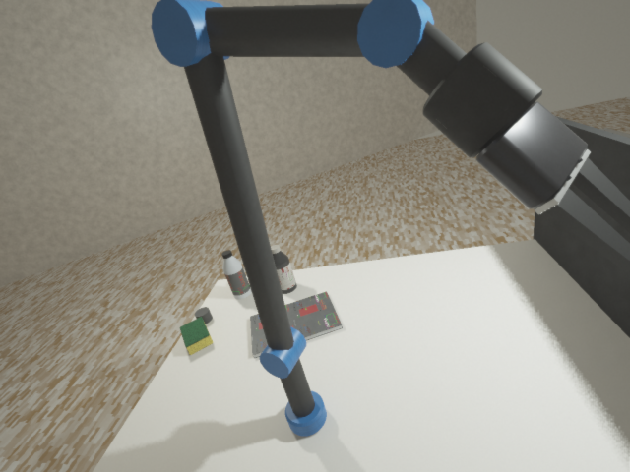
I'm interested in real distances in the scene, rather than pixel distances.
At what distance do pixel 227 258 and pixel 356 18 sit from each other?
0.823m

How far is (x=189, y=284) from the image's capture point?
2574 mm

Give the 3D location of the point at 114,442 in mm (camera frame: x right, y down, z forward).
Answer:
(-417, 431, 697)

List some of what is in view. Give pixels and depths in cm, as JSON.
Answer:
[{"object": "bottle", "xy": [283, 270], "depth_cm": 100.2}, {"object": "sponge", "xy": [196, 335], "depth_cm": 89.7}]

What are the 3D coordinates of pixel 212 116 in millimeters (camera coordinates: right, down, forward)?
(-113, -131, 367)

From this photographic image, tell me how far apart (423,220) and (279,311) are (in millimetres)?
2313

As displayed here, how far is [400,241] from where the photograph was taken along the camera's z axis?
95.38 inches

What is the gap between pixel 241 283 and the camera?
1.050m

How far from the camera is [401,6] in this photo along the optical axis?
0.280 metres

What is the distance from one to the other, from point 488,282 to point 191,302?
2.000m

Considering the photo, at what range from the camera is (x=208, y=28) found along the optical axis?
0.325 meters

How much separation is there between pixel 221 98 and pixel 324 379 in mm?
591

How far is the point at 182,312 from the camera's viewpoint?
2253 millimetres

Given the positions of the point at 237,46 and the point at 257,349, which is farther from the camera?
the point at 257,349

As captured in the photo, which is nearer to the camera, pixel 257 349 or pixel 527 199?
pixel 527 199

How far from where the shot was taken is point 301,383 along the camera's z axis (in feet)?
1.912

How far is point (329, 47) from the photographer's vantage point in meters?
0.318

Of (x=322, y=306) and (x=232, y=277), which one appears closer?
(x=322, y=306)
